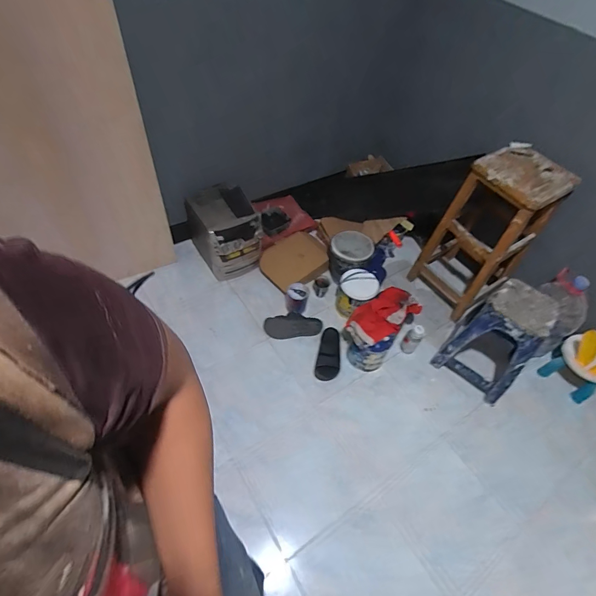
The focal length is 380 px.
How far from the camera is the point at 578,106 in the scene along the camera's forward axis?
1656 mm

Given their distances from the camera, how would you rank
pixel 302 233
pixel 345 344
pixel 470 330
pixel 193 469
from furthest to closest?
1. pixel 302 233
2. pixel 345 344
3. pixel 470 330
4. pixel 193 469

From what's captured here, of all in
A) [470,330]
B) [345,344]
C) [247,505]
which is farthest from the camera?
[345,344]

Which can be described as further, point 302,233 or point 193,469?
point 302,233

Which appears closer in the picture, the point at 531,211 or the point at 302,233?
the point at 531,211

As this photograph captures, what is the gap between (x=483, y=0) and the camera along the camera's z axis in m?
1.580

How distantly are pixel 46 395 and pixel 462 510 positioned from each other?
171.3cm

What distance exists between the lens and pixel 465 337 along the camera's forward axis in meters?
1.619

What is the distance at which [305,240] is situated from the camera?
6.668 ft

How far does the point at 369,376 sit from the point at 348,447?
1.149 ft

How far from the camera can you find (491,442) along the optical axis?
163.0 centimetres

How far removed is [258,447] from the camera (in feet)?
5.052

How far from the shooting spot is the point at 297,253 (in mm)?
2001

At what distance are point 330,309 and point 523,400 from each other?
1005 millimetres

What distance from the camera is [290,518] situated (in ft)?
4.616

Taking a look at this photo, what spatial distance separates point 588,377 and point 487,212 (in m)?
0.886

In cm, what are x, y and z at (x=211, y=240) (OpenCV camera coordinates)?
(-42.5, -28.2, 185.1)

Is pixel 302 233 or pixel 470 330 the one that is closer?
pixel 470 330

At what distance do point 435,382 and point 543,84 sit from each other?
1.465 m

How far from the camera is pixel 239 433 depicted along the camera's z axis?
1571mm

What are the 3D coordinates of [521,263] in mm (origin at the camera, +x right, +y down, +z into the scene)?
(1176, -183, 1972)

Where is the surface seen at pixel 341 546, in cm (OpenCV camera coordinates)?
(15.7, 90.9, 137.0)

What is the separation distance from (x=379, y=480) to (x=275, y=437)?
0.452m
